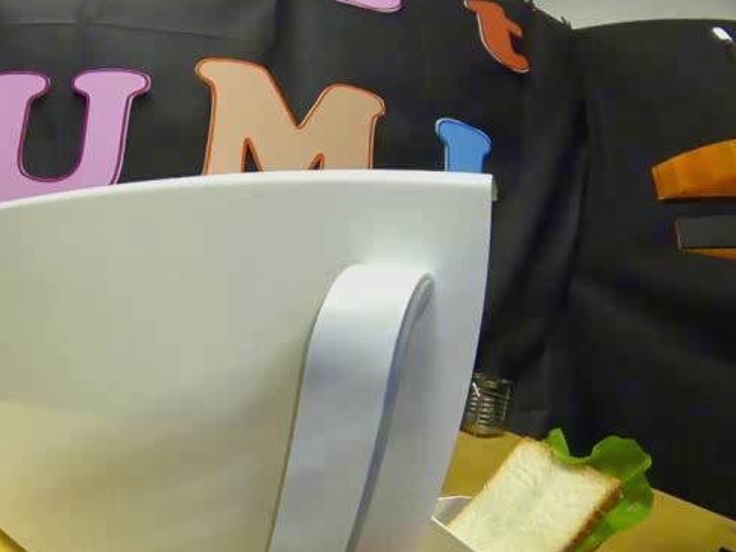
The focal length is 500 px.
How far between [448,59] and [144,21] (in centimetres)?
62.2

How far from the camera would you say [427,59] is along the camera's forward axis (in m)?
0.947

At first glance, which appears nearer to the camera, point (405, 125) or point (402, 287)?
point (402, 287)

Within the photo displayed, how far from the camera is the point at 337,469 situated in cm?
10.6

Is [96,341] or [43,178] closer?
[96,341]

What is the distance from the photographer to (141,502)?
14.2 cm

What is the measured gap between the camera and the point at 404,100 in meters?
0.912

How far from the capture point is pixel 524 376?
1.065 meters

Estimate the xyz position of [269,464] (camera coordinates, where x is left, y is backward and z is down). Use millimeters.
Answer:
(26, -128, 61)

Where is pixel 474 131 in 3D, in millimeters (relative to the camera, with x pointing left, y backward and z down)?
(-250, -996, -350)

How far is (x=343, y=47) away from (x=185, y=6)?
0.302m

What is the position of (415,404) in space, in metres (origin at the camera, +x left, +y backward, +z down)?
(-0.014, -0.125, 0.037)

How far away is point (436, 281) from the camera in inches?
5.03

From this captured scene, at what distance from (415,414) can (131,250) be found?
117 millimetres

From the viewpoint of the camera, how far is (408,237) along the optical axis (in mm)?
131

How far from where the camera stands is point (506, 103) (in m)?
1.075

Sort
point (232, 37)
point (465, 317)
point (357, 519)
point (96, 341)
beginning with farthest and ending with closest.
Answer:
point (232, 37) > point (96, 341) > point (465, 317) > point (357, 519)

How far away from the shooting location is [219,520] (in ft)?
0.426

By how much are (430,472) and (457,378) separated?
0.030 m

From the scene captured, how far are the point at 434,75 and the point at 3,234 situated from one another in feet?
3.118

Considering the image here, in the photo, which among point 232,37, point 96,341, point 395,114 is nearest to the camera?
point 96,341

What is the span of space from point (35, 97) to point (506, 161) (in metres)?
0.932

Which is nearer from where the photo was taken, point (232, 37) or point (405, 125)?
point (232, 37)
